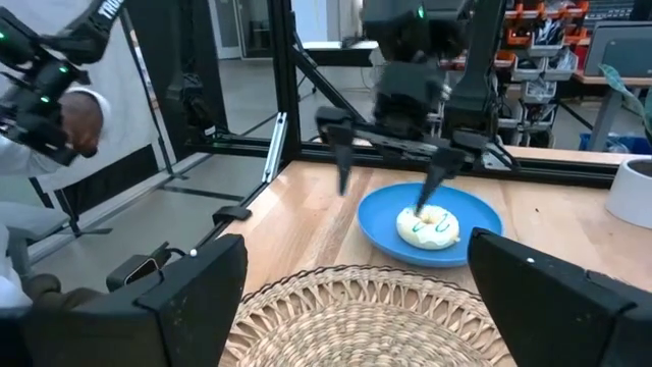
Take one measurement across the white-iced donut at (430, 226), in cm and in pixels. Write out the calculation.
Physical size ≈ 7.8 cm
Edges: (397, 230), (458, 225)
Size in the image = √((458 - 397)² + (230 - 225)²) = 61 px
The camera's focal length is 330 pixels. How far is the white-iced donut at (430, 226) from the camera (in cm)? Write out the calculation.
Distance from the camera = focal length × physical size / size in the image = 330 × 7.8 / 61 = 42.2 cm
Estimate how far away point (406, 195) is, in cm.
52.7
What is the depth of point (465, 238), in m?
0.440
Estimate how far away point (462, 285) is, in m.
0.378
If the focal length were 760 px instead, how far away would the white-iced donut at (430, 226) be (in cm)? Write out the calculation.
Distance from the camera = focal length × physical size / size in the image = 760 × 7.8 / 61 = 97.2 cm
